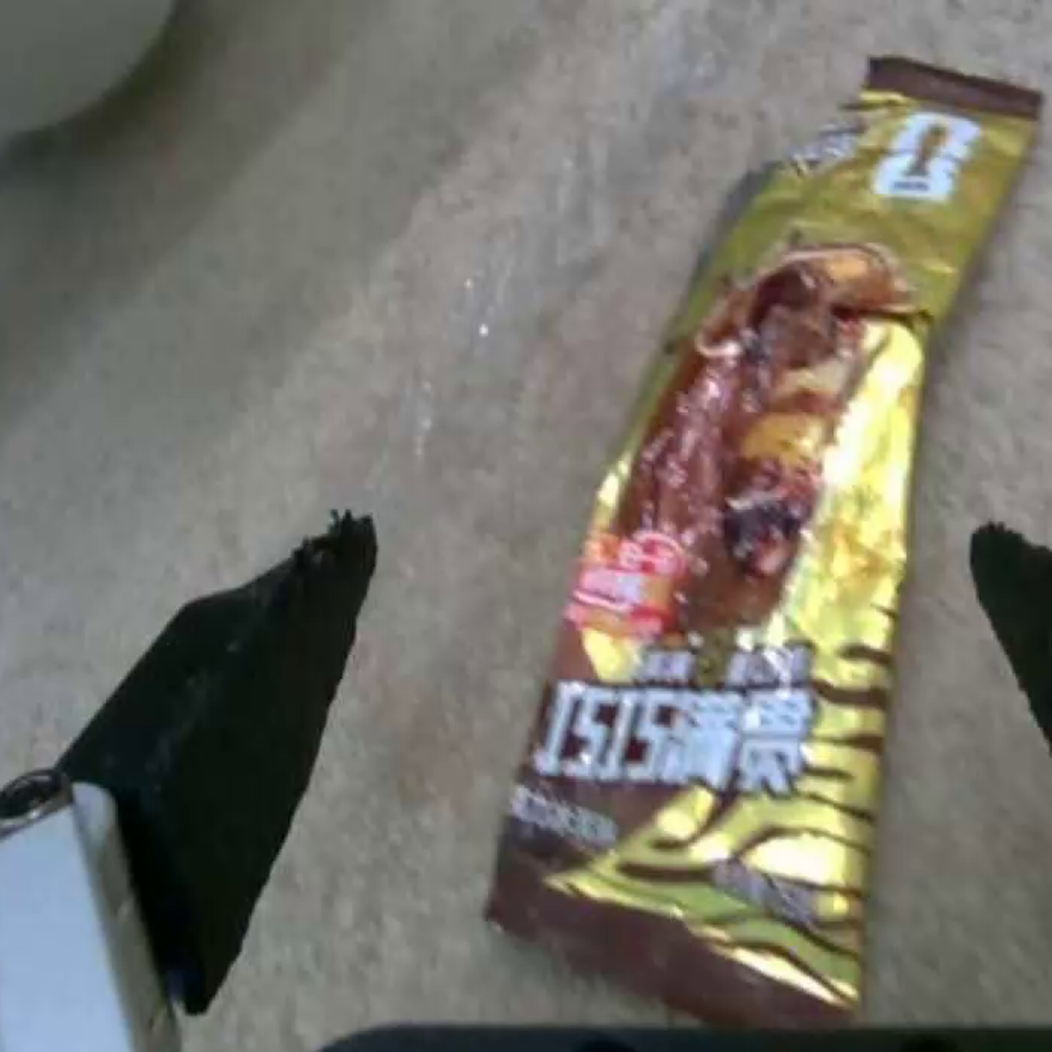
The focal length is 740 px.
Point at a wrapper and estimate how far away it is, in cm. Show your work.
Pixel: (754, 578)
Endpoints: (597, 499), (907, 561)
Span in pixels = sqrt((907 - 597)^2 + (561 - 499)^2) = 316 px
Actual span ≈ 7.2 cm
Distance = focal length * actual span / span in pixels = 740 * 7.2 / 316 = 16.9 cm
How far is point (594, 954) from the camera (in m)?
0.145
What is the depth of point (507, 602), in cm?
18.6
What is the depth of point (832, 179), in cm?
19.3
